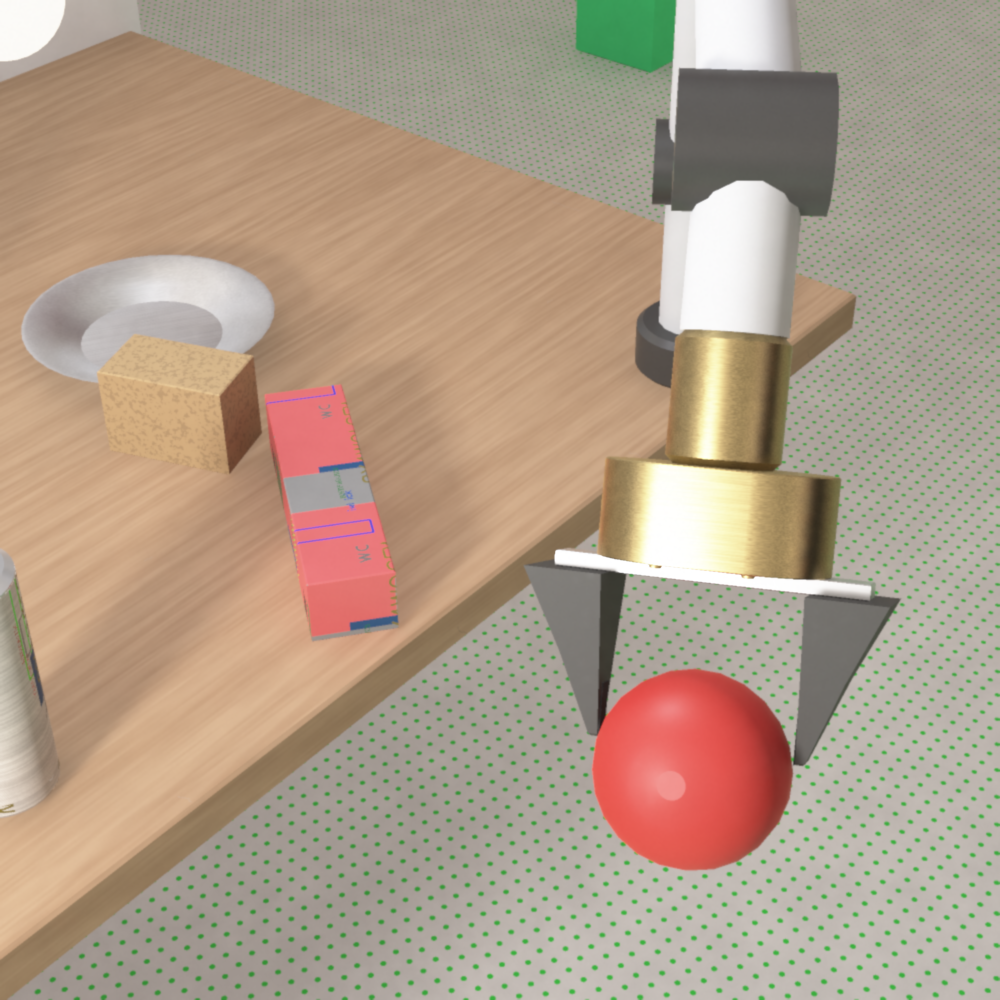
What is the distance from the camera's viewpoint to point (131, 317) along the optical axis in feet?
3.891

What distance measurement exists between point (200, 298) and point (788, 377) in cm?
65.8

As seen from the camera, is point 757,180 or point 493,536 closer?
point 757,180

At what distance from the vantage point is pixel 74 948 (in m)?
1.575

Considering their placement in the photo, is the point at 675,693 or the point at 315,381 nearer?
the point at 675,693

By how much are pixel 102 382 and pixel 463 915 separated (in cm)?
75.6

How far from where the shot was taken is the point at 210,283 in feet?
3.954

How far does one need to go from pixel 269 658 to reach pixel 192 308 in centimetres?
36.6

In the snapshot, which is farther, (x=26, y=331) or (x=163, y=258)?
(x=163, y=258)

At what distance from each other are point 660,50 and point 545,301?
80.58 inches

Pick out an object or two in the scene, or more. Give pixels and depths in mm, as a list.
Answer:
- box [180,403]: 1024 mm

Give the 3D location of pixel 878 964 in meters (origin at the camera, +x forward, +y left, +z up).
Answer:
(1.555, -0.341, -0.418)

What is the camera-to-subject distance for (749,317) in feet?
2.021

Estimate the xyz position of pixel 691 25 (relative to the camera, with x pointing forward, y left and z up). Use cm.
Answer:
(95.6, -10.6, 26.2)

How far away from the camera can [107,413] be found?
41.28 inches

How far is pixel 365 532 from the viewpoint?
0.935m

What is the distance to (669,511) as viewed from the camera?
61.7 cm

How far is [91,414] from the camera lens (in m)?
1.099
